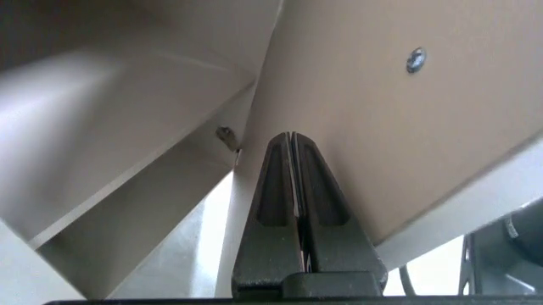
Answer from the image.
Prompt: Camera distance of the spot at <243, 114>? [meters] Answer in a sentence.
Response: From the lens, the spot at <243, 114> is about 0.535 m away.

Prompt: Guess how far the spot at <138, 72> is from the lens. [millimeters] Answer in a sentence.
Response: Measured from the camera, the spot at <138, 72> is 404 mm away.

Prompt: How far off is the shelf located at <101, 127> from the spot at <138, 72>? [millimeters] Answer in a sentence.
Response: Going straight from the spot at <138, 72> to the shelf located at <101, 127> covers 117 mm.

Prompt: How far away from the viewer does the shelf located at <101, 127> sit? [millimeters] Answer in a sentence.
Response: Looking through the camera, the shelf located at <101, 127> is about 328 mm away.

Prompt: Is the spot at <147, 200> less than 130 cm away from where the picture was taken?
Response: Yes

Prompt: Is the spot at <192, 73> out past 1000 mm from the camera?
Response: No

